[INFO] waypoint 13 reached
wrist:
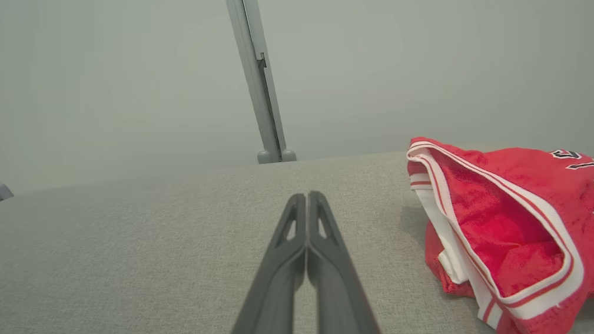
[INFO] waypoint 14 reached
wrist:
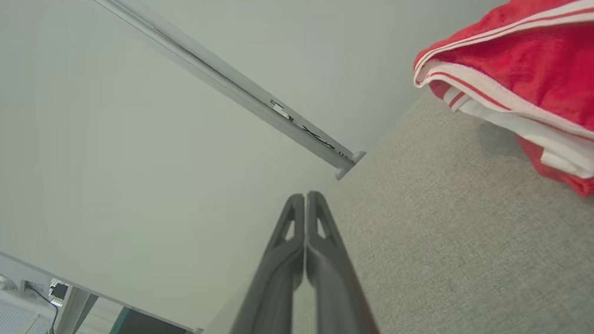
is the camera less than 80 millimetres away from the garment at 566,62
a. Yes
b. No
b
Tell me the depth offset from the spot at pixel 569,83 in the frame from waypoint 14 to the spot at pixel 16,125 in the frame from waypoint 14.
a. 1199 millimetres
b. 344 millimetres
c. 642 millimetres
c
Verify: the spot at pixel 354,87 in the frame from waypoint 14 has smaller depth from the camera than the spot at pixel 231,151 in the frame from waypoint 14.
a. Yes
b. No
a
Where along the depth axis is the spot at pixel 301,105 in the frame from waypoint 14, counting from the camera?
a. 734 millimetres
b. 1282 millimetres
a
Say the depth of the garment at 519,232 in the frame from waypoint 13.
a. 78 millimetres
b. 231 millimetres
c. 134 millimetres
b
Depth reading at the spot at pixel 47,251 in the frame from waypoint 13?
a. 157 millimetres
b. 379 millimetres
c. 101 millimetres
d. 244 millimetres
b
